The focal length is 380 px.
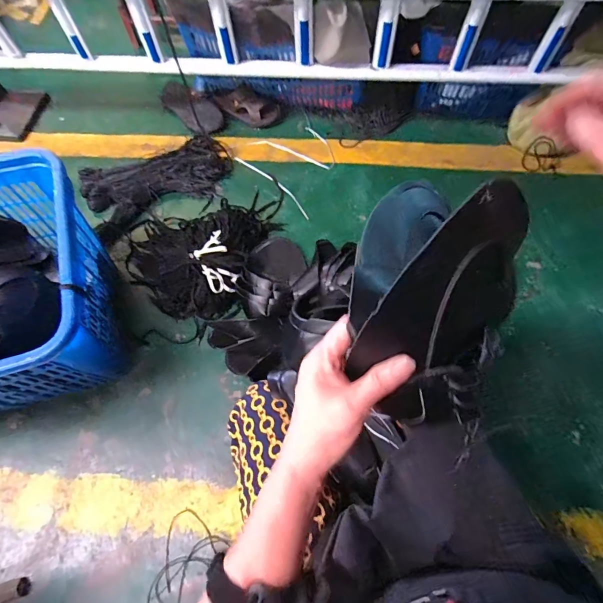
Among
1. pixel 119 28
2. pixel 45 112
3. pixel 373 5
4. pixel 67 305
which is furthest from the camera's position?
pixel 119 28

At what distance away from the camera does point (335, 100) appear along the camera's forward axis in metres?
1.305

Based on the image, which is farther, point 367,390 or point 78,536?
point 78,536

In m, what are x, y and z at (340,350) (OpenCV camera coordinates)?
(0.030, 0.038, 0.294)

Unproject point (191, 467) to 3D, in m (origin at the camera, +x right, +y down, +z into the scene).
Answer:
(-0.265, 0.399, 0.903)

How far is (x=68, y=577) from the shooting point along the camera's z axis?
31.76 inches

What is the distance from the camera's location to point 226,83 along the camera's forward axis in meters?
1.292

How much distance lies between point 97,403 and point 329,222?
811 millimetres

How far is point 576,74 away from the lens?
110.3cm

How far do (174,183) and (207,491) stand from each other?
898 millimetres

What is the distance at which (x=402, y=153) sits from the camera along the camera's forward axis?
1278 mm

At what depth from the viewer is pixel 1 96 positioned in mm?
1315

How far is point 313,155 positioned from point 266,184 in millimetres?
211

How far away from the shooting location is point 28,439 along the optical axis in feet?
2.921

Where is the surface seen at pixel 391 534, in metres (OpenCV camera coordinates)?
(0.099, 0.256, 0.412)

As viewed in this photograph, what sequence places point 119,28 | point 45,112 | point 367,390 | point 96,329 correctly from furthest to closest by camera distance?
point 119,28 > point 45,112 > point 96,329 > point 367,390

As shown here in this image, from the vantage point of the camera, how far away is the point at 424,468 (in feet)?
1.411

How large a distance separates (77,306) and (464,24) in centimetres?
120.4

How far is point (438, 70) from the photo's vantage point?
44.75 inches

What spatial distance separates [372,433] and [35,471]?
84.9cm

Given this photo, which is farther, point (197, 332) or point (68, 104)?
point (68, 104)

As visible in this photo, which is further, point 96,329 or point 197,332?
point 197,332

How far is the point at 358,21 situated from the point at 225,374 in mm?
1037
